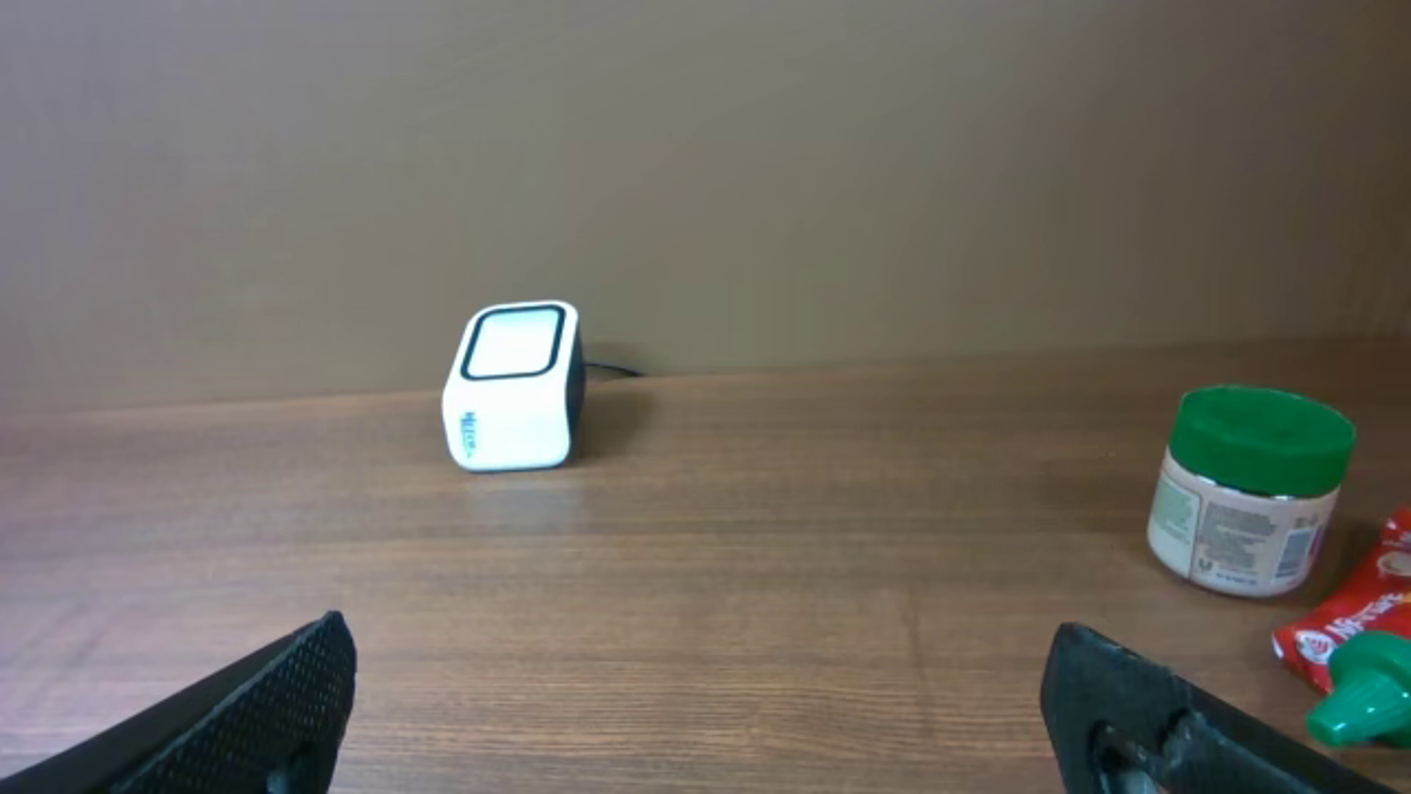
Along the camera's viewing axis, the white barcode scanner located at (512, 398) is 49.9 cm out.
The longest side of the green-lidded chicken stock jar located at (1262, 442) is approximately 10.4 cm.
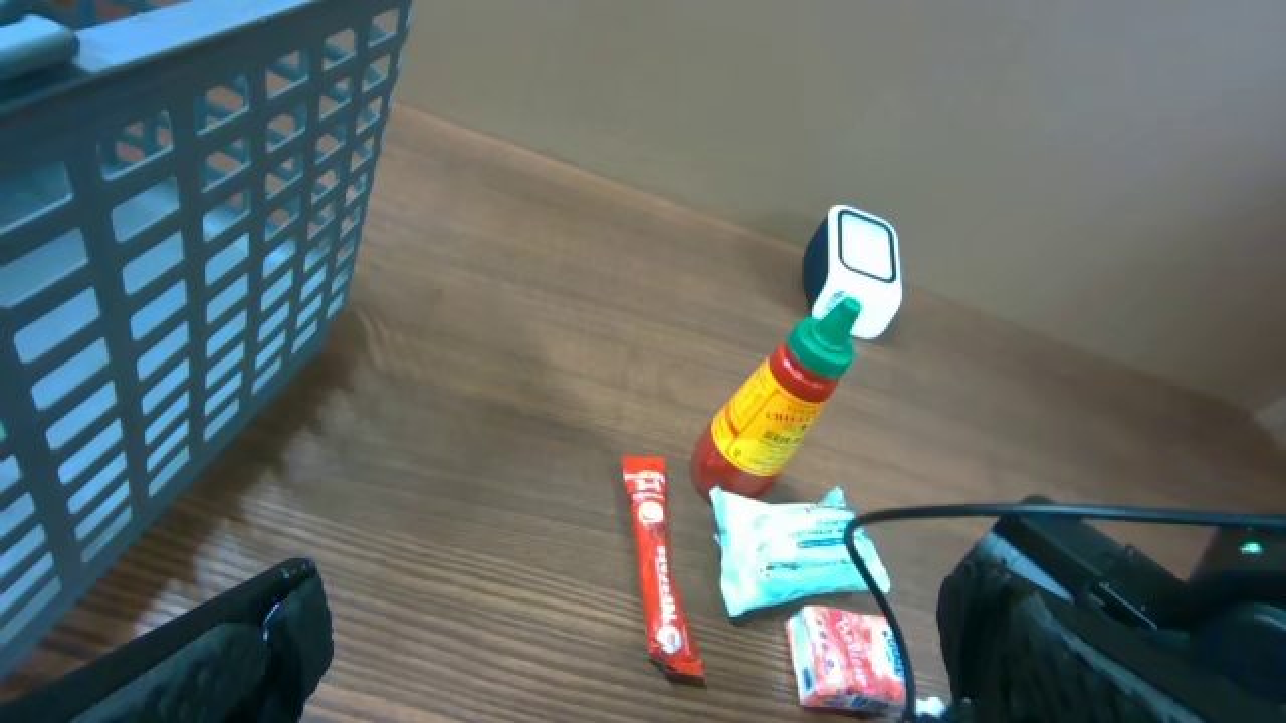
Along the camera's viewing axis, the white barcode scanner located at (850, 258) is 68.4 cm out.
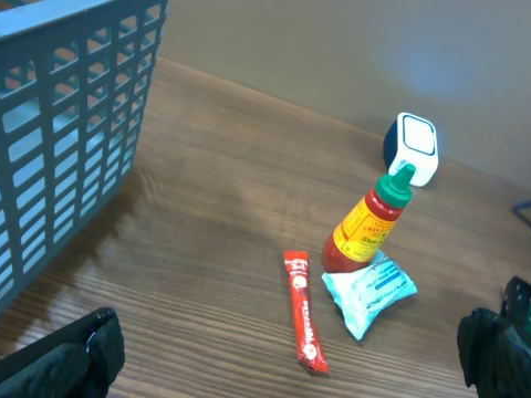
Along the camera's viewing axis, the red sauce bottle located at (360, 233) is 43.1 cm out.
